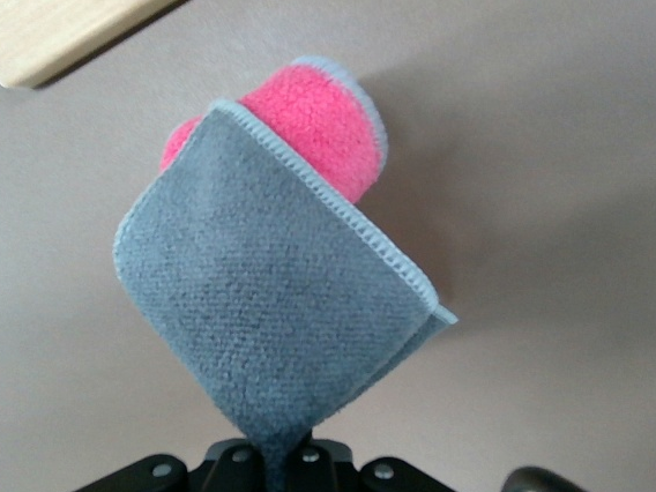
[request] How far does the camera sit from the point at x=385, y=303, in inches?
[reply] The depth is 4.5 inches.
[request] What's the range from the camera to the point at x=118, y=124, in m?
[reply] It's about 0.229 metres away.
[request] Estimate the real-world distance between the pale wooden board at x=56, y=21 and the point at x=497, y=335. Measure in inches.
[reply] The distance is about 10.5 inches.
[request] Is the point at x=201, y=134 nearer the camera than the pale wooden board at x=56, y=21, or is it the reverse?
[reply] The point at x=201, y=134 is closer.
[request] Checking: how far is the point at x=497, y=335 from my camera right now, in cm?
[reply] Depth: 23.9 centimetres.
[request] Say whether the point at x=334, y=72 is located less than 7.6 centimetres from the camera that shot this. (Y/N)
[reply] N
